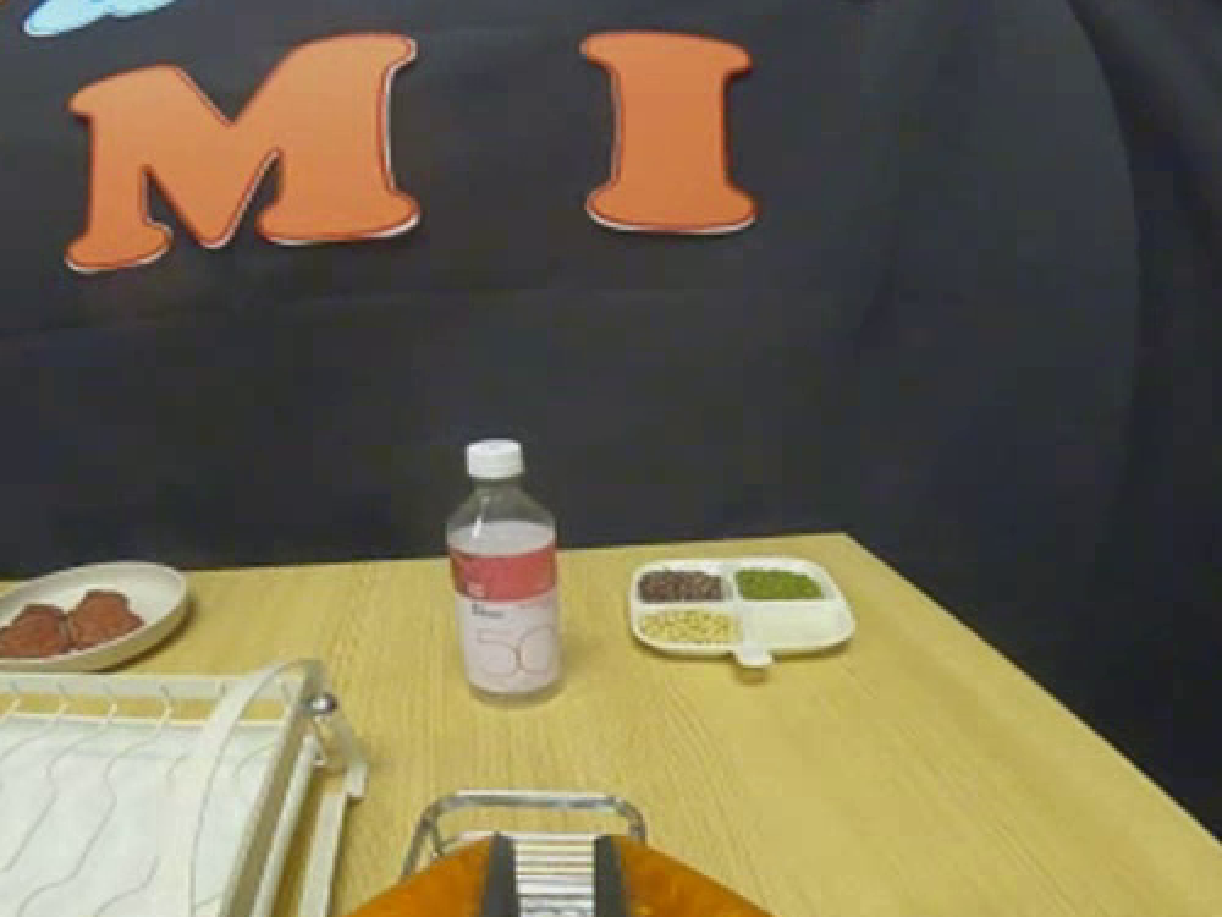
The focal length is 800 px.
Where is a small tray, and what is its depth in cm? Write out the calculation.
Location: (773, 624)
Edges: (629, 611), (851, 611)
Span in pixels = 851 - 629 = 222 px
Physical span ≈ 15.8 cm
Distance = focal length * physical span / span in pixels = 800 * 15.8 / 222 = 56.9 cm
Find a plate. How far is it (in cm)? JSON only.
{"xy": [145, 583], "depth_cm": 62.3}
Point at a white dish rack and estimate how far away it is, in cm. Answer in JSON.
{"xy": [13, 827], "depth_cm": 33.6}
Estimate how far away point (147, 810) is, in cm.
35.6
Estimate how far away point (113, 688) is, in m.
0.408
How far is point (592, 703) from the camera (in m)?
0.468
